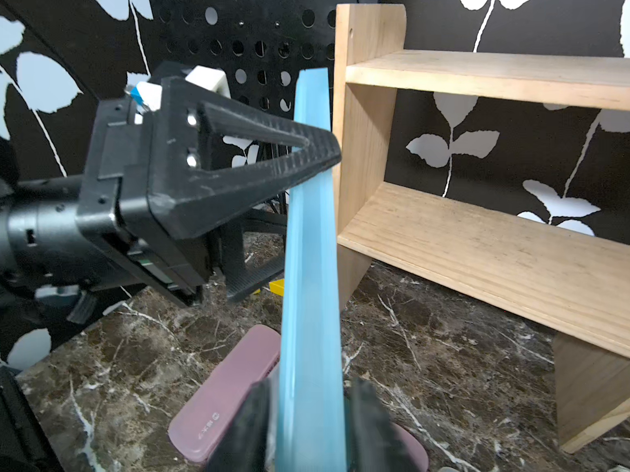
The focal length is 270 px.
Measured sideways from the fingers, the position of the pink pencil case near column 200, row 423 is 2.9 cm to the left.
